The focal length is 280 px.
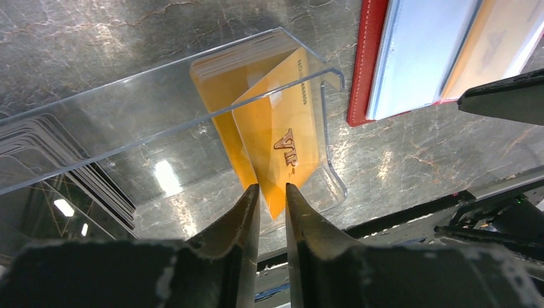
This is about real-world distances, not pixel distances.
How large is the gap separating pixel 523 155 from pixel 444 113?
0.209 meters

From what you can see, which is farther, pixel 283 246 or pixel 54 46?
pixel 283 246

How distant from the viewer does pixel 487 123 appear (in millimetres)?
286

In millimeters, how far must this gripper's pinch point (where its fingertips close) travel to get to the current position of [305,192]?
115

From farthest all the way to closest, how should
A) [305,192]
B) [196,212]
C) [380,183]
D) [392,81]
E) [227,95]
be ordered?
[380,183] → [305,192] → [196,212] → [392,81] → [227,95]

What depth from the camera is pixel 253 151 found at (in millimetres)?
138

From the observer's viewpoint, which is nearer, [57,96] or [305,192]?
[57,96]

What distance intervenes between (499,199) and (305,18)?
42.7 centimetres

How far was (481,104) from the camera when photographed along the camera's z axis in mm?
138

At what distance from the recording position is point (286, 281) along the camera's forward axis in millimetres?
366

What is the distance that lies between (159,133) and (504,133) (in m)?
0.359

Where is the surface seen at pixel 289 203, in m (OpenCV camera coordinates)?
(0.005, 0.020, 0.114)

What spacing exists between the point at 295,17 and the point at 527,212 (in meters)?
0.467

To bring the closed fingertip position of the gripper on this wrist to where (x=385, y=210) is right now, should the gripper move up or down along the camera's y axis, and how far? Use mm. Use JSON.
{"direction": "down", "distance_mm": 49}

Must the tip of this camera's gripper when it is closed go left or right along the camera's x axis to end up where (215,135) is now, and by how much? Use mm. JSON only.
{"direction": "left", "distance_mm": 39}

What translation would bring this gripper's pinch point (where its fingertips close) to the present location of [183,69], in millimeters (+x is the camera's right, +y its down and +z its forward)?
(-49, -66, 3)

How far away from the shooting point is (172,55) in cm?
14.6

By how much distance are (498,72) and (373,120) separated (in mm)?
107

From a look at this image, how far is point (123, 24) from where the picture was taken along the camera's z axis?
130mm

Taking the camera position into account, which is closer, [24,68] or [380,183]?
[24,68]

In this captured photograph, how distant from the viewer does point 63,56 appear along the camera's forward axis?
0.131 m

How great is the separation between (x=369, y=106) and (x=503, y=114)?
8.3 centimetres

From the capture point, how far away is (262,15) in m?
0.148

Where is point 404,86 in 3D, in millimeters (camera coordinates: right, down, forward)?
(92, -49, 199)

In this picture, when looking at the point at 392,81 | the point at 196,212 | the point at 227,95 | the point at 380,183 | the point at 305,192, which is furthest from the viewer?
the point at 380,183

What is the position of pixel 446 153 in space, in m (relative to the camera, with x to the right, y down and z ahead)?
(0.183, -0.003, 0.297)

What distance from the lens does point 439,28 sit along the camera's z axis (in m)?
0.177
